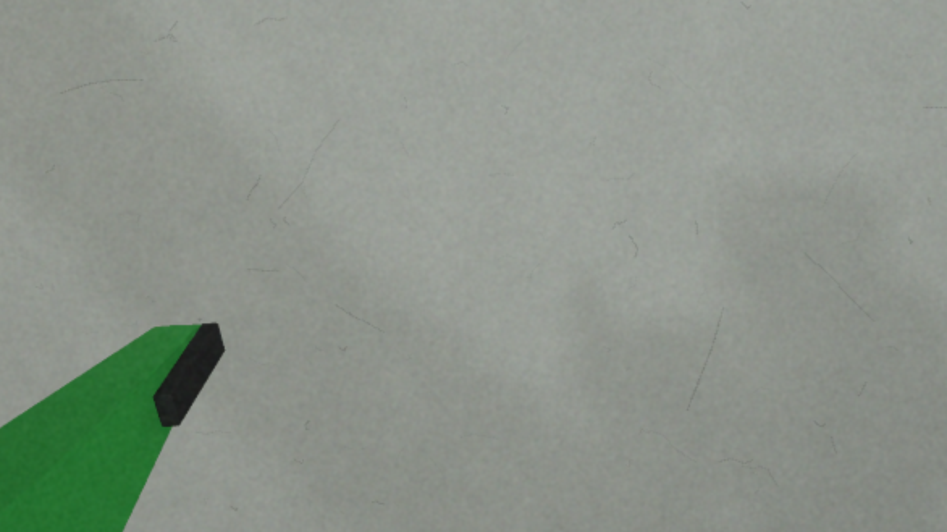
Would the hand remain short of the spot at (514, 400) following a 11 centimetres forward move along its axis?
yep
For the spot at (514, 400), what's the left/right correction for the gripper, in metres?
Looks like 0.036 metres left.
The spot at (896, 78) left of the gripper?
nope
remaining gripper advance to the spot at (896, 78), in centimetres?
27.5 centimetres ahead.
